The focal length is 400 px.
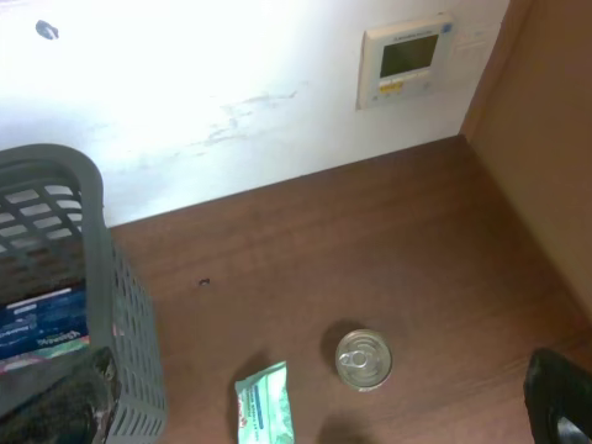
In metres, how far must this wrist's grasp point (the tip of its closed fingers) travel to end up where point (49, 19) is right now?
0.441

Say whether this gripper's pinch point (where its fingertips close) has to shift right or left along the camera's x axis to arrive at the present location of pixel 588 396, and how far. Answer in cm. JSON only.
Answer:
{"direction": "right", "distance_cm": 4.7}

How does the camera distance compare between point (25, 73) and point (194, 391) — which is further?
point (194, 391)

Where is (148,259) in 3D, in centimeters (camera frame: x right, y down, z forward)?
(-23.0, 5.9, 64.6)

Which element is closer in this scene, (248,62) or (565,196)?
(248,62)

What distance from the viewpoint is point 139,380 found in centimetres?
41.5

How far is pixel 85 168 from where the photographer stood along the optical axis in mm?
381

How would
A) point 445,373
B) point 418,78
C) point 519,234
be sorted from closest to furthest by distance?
point 445,373 < point 418,78 < point 519,234

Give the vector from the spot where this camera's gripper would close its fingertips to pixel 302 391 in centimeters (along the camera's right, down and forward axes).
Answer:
(0.3, 19.1, 43.8)

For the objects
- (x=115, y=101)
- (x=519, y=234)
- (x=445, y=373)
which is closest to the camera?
(x=115, y=101)

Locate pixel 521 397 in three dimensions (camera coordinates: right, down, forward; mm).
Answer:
(301, 235, 511)

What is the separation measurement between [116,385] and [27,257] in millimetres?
478

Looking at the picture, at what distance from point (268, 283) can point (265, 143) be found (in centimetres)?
21.4

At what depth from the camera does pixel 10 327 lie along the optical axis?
491 millimetres

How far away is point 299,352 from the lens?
1.836 feet

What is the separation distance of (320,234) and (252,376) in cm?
24.3

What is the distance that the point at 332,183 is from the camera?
0.707 meters

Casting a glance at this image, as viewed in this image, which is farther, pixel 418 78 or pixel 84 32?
pixel 418 78

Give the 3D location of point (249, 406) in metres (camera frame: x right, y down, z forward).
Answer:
(-0.055, 0.225, 0.492)

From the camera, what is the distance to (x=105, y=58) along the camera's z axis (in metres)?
0.437

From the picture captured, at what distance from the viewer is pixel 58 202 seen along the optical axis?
43.8 centimetres

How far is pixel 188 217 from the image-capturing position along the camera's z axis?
2.243ft

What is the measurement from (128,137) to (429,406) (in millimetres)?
528

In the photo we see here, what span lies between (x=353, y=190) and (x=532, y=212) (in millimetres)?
296

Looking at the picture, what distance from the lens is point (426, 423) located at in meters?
0.503

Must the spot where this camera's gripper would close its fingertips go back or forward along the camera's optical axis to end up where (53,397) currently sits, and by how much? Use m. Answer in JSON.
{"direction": "back", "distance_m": 0.019}

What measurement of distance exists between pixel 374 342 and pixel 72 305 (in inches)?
14.94
